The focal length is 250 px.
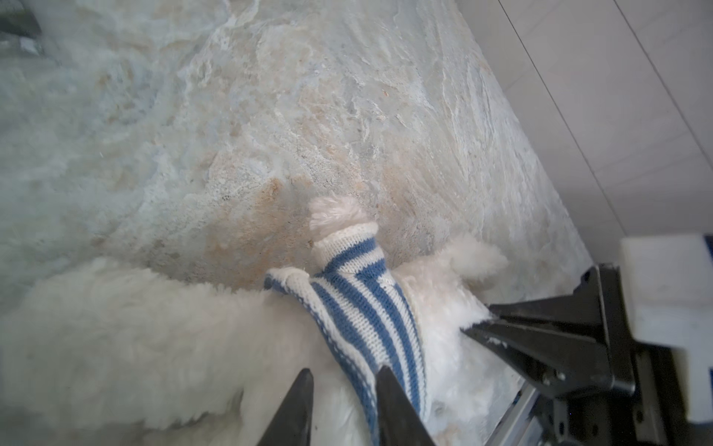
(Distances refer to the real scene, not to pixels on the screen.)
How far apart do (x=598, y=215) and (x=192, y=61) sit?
735mm

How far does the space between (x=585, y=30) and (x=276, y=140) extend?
604 millimetres

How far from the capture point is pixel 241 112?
0.244m

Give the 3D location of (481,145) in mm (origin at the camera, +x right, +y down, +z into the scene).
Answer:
(235, -146, 427)

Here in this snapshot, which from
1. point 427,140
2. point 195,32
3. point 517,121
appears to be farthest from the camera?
point 517,121

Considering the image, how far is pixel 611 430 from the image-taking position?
0.141m

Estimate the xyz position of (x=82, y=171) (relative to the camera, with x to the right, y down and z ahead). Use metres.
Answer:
(-0.187, -0.045, 0.178)

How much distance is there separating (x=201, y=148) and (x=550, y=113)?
2.160ft

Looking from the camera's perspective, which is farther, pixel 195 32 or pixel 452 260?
pixel 195 32

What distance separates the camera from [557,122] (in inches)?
20.42

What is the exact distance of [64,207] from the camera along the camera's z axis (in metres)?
0.168

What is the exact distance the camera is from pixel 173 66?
0.746 feet

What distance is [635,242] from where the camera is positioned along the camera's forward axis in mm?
152

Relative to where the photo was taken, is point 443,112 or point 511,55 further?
point 511,55

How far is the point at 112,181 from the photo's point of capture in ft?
0.603

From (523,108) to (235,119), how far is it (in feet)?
2.014

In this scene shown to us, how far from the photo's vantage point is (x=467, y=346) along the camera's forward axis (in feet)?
0.624

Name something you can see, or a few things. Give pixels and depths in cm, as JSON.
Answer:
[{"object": "striped shirt", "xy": [358, 309], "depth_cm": 13.7}]
